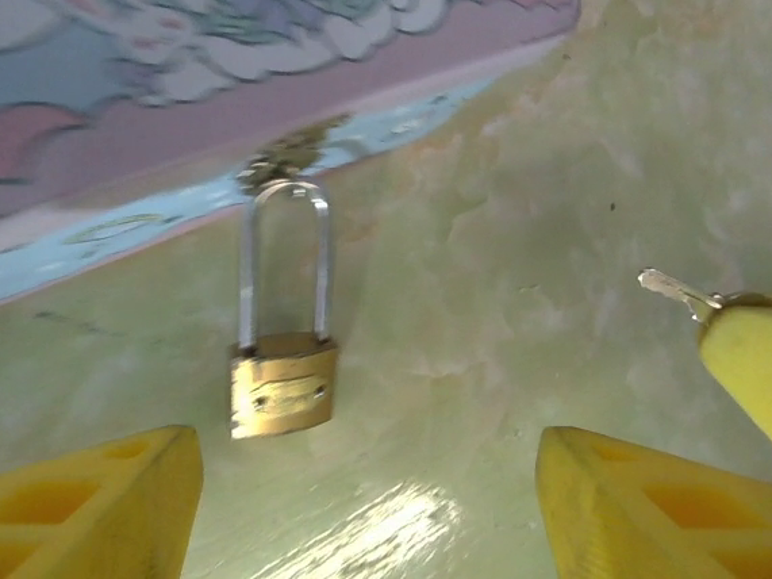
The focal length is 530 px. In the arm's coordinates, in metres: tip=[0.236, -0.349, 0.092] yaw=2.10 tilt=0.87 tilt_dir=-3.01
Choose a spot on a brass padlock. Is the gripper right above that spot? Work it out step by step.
Brass padlock: at (283, 372)
Going straight down, the gripper lands at: (279, 412)
Error right in the picture ≈ -0.001 m
Error up in the picture ≈ 0.010 m
Picture right, in the arm's axes = (cos(yaw), sin(yaw)) = (cos(2.10), sin(2.10)) = (-0.505, 0.863)
Picture up, in the arm's axes = (-sin(yaw), cos(yaw)) = (-0.863, -0.505)
Move = error right × picture right + error up × picture up = -0.001 × (-0.505, 0.863) + 0.010 × (-0.863, -0.505) = (-0.008, -0.006) m
Target = tip + move = (0.236, -0.349) + (-0.008, -0.006) = (0.228, -0.355) m
Length of the move = √((-0.008)² + (-0.006)²) = 0.010 m
Lined up (within 0.02 m)? 0.010 < 0.02, so yes
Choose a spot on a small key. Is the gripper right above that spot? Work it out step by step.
Small key: at (701, 302)
Going straight down, the gripper lands at: (279, 412)
Error right in the picture ≈ 0.084 m
Error up in the picture ≈ 0.027 m
Picture right, in the arm's axes = (cos(yaw), sin(yaw)) = (cos(2.10), sin(2.10)) = (-0.505, 0.863)
Picture up, in the arm's axes = (-sin(yaw), cos(yaw)) = (-0.863, -0.505)
Move = error right × picture right + error up × picture up = 0.084 × (-0.505, 0.863) + 0.027 × (-0.863, -0.505) = (-0.066, 0.059) m
Target = tip + move = (0.236, -0.349) + (-0.066, 0.059) = (0.170, -0.290) m
Length of the move = √((-0.066)² + 0.059²) = 0.089 m
Lined up (within 0.02 m)? 0.089 ≥ 0.02, so no
